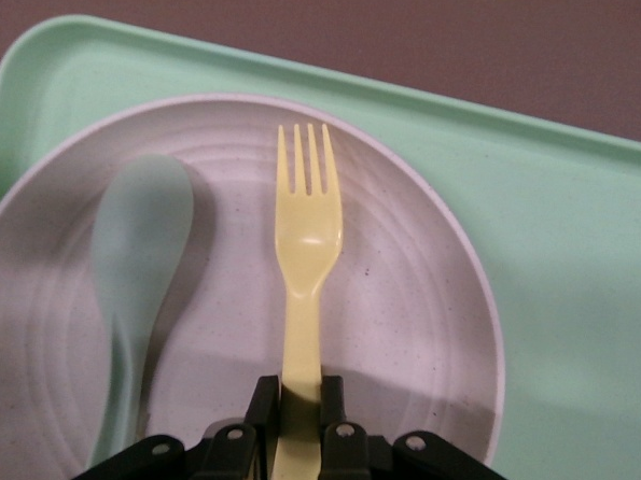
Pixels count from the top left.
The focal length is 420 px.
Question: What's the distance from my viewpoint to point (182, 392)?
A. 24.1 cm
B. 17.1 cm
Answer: B

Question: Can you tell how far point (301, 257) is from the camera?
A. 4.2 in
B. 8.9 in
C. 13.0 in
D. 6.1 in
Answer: D

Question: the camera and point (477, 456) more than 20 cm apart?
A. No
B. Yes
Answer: A

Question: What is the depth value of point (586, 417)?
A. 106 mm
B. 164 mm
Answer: B

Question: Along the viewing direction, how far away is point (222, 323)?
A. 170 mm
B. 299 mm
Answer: A

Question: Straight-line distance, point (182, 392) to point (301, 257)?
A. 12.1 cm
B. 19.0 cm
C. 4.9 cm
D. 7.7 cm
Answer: D

